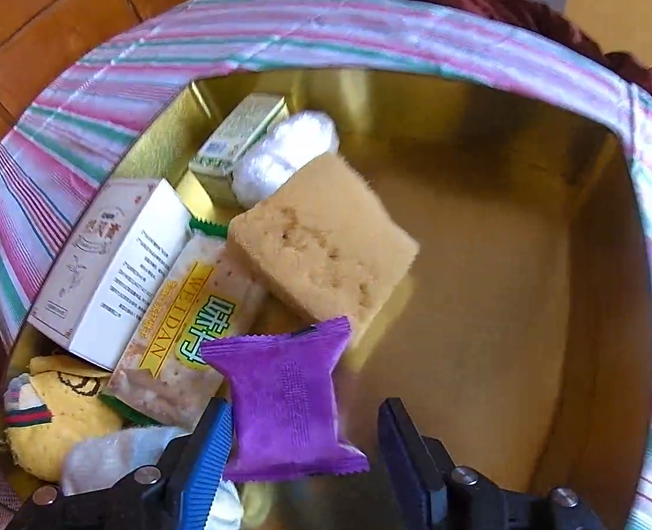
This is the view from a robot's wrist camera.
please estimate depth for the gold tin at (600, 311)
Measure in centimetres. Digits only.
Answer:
13.7
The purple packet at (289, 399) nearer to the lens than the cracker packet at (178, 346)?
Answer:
Yes
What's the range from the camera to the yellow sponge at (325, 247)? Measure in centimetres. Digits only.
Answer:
14.5
